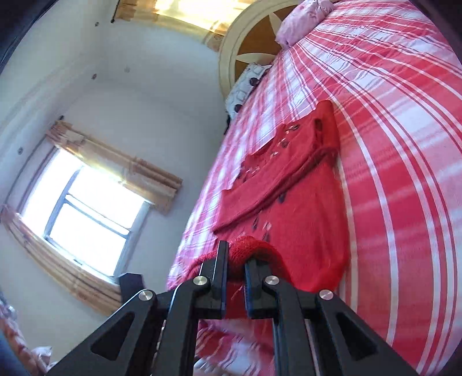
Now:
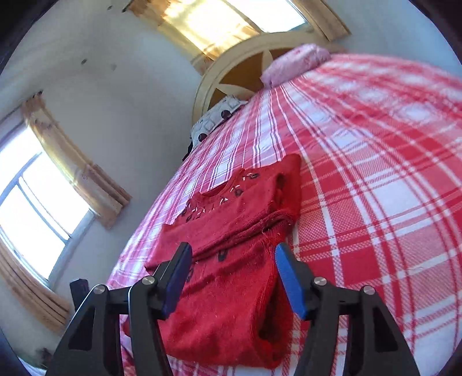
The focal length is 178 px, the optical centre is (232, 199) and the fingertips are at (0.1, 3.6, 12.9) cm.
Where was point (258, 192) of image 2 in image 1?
[302, 138]
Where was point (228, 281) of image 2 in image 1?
[291, 216]
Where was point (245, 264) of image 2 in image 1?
[303, 197]
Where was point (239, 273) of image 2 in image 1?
[299, 206]
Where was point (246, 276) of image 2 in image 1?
[307, 207]
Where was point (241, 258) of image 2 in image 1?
[298, 194]
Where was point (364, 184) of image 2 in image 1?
[387, 113]
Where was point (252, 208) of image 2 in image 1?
[300, 151]
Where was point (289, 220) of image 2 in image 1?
[332, 152]
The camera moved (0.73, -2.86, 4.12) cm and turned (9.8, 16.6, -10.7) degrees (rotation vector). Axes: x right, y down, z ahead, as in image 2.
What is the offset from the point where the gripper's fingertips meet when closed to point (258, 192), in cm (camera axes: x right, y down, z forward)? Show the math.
In image 1: (302, 138)
Lens distortion: too large to triangulate
Estimated depth ≈ 27.8 cm
Right of the camera = (x - centre x) * depth / focal length = (258 - 232) * 27.8 / 178 = 4.1 cm
Down from the camera = (y - centre y) * depth / focal length = (192 - 199) * 27.8 / 178 = -1.1 cm
From the fingertips = (right, down, depth) - fingertips = (4.1, -1.1, 27.8) - (0.1, 3.6, 12.9) = (4.0, -4.7, 14.9) cm
Is that point where the fingertips would close? no
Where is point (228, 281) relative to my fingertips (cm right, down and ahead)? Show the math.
In image 1: (291, 216)
Lens distortion: too large to triangulate
Estimated depth ≈ 20.6 cm
Right of the camera ≈ -0.5 cm
Down from the camera ≈ 10.3 cm
From the fingertips = (right, down, depth) - fingertips = (-0.5, 10.3, 20.6) - (0.1, 3.6, 12.9) = (-0.6, 6.7, 7.7) cm
Is that point where the fingertips would close? no
